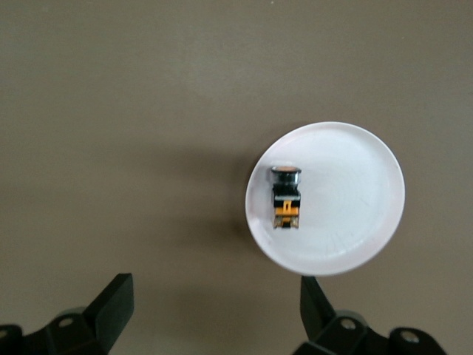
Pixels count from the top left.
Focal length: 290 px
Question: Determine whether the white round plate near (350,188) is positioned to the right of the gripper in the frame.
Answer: yes

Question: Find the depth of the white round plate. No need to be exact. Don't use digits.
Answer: thirty-four centimetres

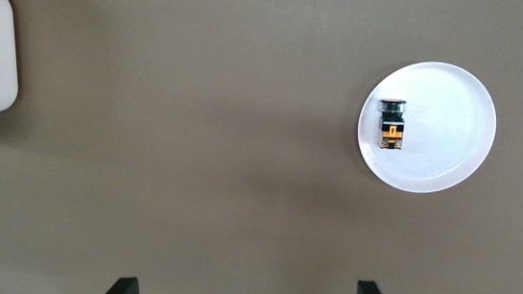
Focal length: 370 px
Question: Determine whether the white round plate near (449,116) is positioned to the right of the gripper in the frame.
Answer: yes

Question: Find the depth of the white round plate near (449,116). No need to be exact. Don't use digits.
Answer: fifty-one centimetres

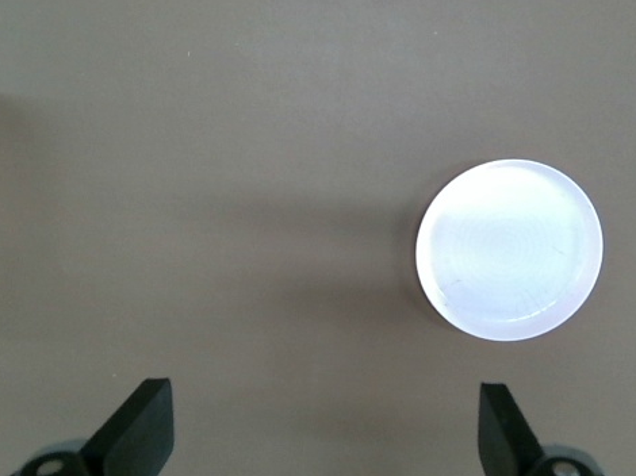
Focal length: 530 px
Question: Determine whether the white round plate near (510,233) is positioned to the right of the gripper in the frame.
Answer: yes

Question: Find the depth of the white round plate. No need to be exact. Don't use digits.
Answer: fifty-three centimetres

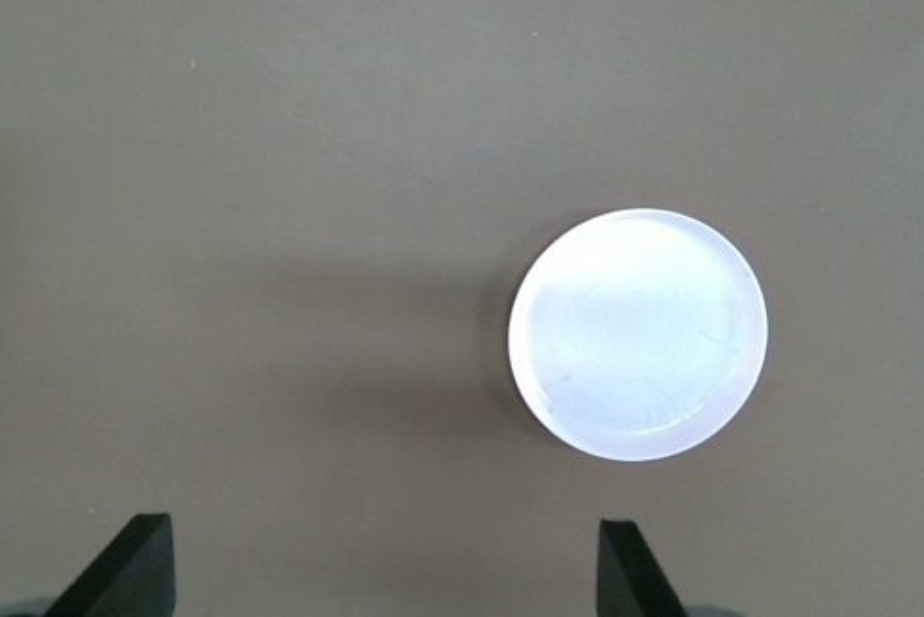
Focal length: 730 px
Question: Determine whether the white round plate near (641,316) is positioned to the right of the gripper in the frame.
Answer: yes

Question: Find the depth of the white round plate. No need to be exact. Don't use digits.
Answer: fifty-three centimetres

